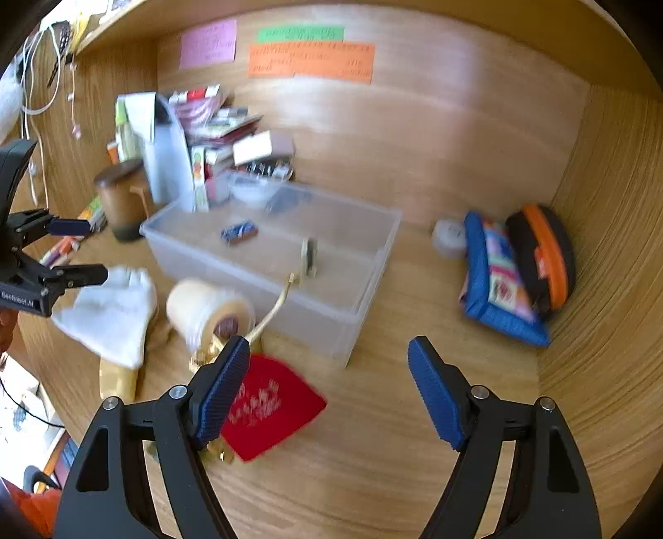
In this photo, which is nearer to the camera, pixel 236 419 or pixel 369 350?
pixel 236 419

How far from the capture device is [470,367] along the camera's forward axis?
0.749 feet

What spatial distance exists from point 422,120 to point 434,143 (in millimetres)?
37

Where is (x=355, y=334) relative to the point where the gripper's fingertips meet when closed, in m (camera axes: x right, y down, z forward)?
(0.020, 0.006, 0.054)

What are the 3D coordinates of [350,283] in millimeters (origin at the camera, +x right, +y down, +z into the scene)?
(27, 9, 300)

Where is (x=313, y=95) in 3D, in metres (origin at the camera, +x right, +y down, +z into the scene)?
(-0.021, -0.277, 0.324)

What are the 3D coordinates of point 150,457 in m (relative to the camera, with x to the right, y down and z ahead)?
(-0.149, 0.153, 0.135)

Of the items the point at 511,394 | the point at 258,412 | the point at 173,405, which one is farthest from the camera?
the point at 511,394

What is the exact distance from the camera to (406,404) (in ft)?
0.658

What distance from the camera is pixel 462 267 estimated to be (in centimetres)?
34.2

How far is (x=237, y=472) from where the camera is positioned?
146 mm

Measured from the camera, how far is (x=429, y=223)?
39.5cm

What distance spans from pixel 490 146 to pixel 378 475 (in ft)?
1.348

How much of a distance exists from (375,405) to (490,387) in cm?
13.0

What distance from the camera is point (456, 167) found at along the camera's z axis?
320 mm

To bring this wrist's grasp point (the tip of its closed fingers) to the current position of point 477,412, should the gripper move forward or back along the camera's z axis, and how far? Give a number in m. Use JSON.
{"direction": "back", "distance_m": 0.069}

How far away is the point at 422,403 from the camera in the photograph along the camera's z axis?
20.1 cm

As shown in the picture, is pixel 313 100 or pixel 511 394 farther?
pixel 313 100

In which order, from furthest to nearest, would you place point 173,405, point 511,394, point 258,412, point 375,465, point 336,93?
point 336,93, point 511,394, point 375,465, point 258,412, point 173,405

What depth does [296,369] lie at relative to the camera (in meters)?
0.219

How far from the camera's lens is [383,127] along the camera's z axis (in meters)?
0.324

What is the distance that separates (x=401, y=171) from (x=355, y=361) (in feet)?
0.943

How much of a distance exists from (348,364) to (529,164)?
1.217 ft

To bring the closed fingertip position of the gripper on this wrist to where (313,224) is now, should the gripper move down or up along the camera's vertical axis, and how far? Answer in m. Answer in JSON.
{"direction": "up", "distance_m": 0.104}

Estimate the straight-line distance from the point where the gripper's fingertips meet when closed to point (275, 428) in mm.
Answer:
69

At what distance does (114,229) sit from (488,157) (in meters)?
0.575

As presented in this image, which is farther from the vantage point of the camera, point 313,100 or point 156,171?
point 156,171
